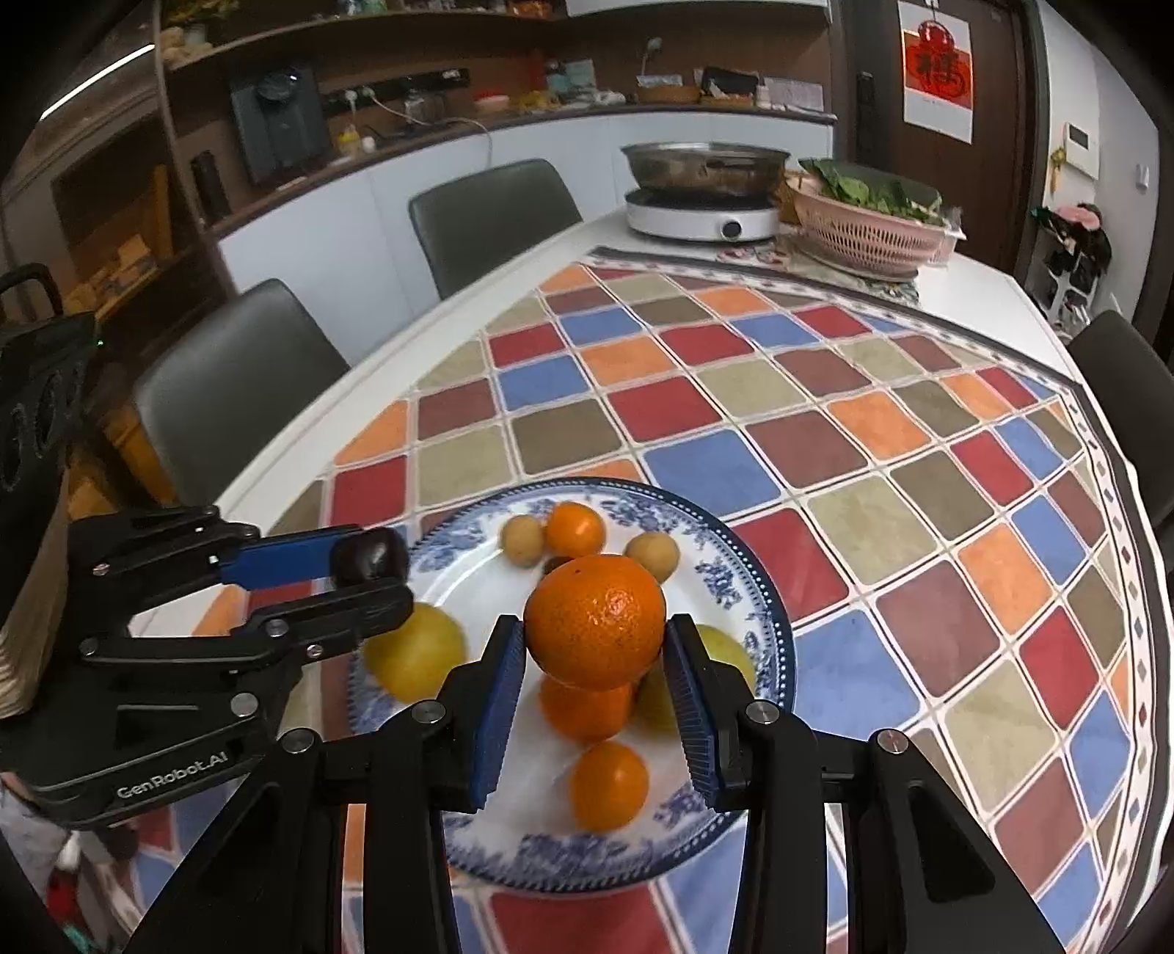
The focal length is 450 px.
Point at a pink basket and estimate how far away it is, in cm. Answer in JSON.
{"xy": [866, 240], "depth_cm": 41.4}
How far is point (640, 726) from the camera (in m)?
0.182
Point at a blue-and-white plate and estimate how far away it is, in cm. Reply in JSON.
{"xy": [523, 842], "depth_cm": 14.8}
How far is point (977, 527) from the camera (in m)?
0.223
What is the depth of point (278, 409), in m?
0.640
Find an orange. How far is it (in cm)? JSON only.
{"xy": [593, 617], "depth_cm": 11.1}
